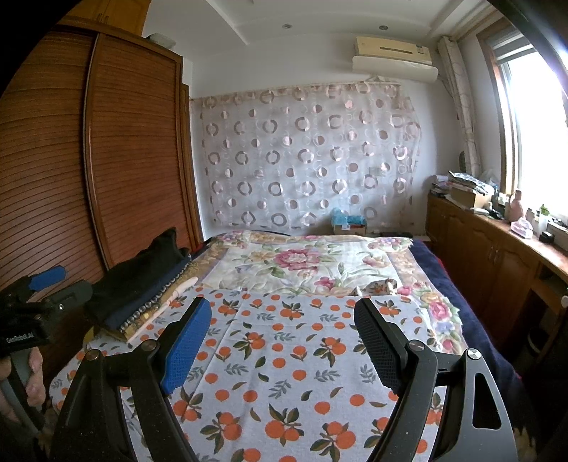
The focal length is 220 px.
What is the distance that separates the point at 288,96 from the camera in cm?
183.6

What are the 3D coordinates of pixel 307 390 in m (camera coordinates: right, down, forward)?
(0.032, 0.212, 0.240)

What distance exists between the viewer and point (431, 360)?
56 mm

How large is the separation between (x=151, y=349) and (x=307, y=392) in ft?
0.830

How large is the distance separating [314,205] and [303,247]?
33.26 inches

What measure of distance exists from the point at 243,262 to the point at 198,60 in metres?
2.326

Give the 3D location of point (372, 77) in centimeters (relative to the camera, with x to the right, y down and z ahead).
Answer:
(83.6, -147.6, 161.9)

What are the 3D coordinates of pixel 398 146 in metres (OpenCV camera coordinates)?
(1.068, -0.802, 1.777)

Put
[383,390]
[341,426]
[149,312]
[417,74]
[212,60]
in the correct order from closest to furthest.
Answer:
[341,426], [383,390], [149,312], [417,74], [212,60]

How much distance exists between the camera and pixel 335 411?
20.3 cm

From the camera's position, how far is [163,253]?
44.7 cm

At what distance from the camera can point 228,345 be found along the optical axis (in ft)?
1.119

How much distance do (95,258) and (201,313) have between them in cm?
90.6

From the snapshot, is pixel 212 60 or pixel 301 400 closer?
pixel 301 400

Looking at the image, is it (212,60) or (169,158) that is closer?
(169,158)

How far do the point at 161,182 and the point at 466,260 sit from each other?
2079 mm

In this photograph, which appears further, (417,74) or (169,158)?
(417,74)

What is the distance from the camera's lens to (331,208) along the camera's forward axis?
210.6 cm

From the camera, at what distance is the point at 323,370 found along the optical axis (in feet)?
0.887

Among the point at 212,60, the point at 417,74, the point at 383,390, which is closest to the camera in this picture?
the point at 383,390

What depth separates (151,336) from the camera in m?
0.346

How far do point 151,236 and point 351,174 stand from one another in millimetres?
1723

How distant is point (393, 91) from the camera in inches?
63.65
